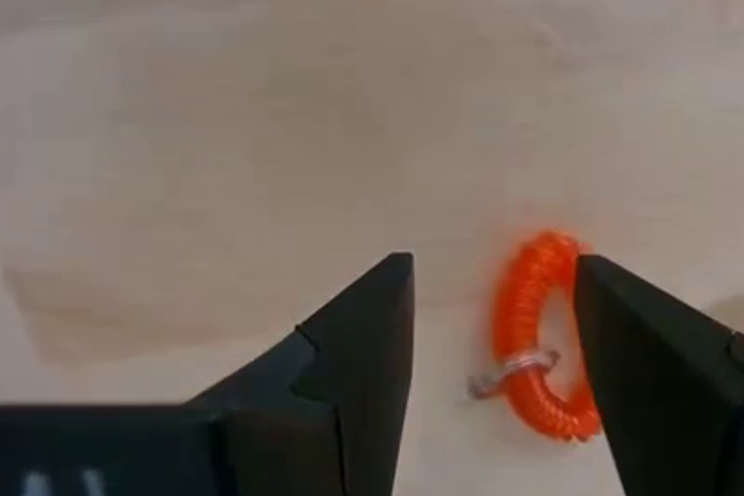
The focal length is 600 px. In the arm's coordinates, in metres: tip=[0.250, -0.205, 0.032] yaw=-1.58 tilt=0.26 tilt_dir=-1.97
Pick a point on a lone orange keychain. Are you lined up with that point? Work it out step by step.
Lone orange keychain: at (528, 339)
Where the gripper would land: (454, 191)
Error right in the picture: about 0.018 m
Error up in the picture: about -0.043 m
Picture right, in the arm's axes = (cos(yaw), sin(yaw)) = (cos(-1.58), sin(-1.58)) = (-0.009, -1.000)
Picture up, in the arm's axes = (-sin(yaw), cos(yaw)) = (1.000, -0.009)
Move = error right * picture right + error up * picture up = 0.018 * (-0.009, -1.000) + (-0.043) * (1.000, -0.009) = (-0.043, -0.018) m
New position = tip + move = (0.250, -0.205) + (-0.043, -0.018) = (0.207, -0.223) m
Distance to move = sqrt((-0.043)^2 + (-0.018)^2) = 0.047 m
Lined up (within 0.02 m)? 0.047 >= 0.02, so no
